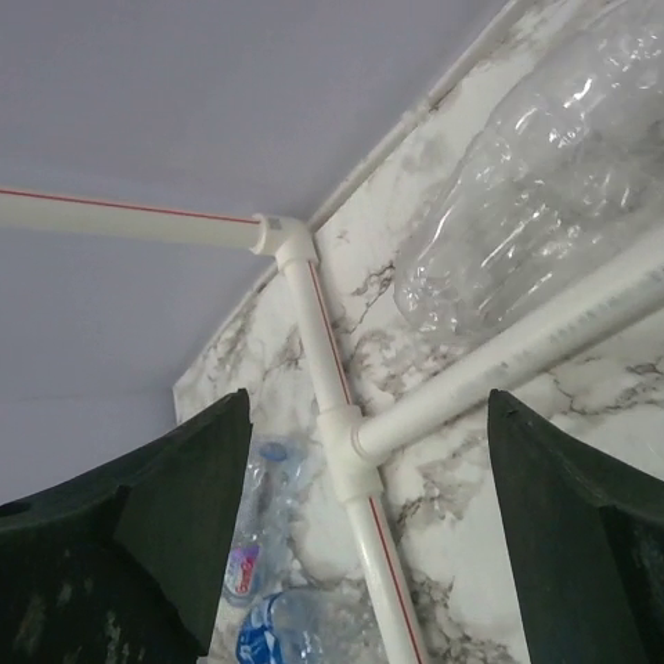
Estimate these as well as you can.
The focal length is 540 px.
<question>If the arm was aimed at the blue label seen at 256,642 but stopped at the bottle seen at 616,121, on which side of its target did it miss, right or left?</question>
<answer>right</answer>
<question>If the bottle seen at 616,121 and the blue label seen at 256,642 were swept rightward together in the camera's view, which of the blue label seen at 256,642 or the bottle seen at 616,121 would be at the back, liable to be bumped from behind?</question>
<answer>the blue label</answer>
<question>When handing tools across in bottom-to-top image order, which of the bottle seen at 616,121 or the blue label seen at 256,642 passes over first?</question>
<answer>the blue label</answer>
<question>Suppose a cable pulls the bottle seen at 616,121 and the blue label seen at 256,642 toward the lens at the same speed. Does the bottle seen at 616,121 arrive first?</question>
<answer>yes</answer>
